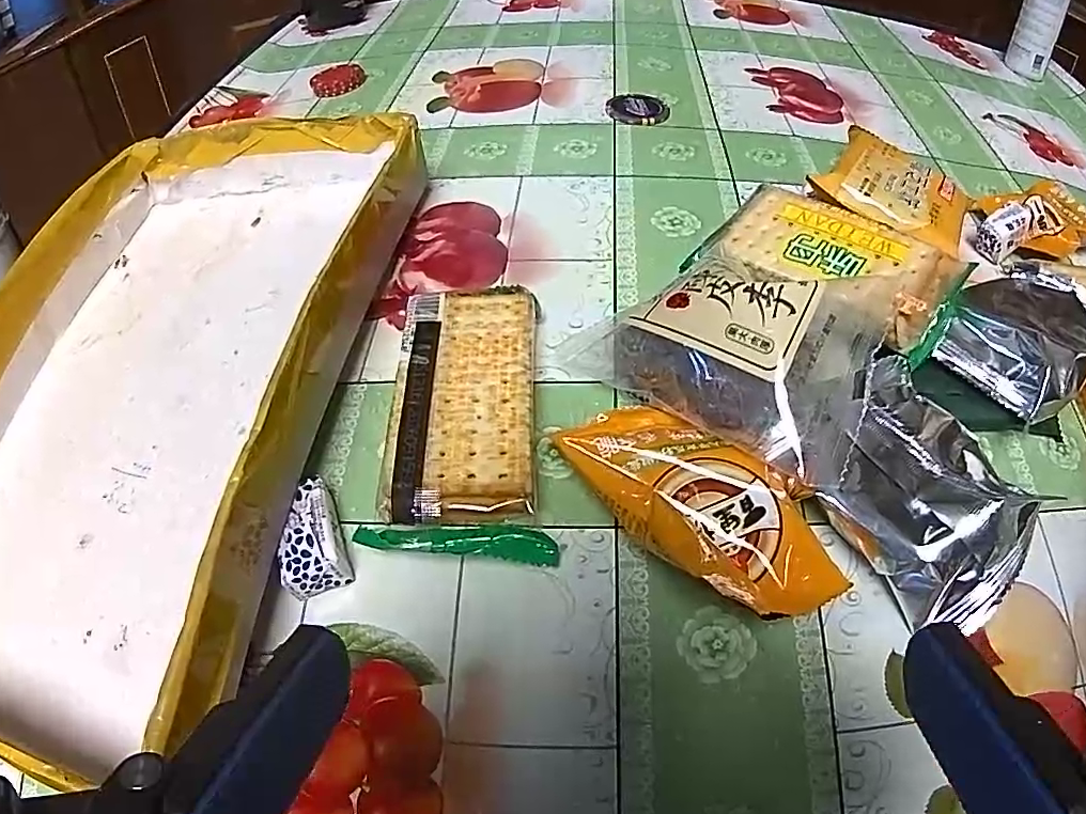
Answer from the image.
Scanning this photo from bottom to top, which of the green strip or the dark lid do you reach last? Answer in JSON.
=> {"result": "the dark lid"}
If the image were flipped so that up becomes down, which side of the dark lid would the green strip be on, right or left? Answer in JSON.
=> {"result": "left"}
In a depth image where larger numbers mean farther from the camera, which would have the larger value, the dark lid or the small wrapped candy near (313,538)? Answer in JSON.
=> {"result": "the dark lid"}
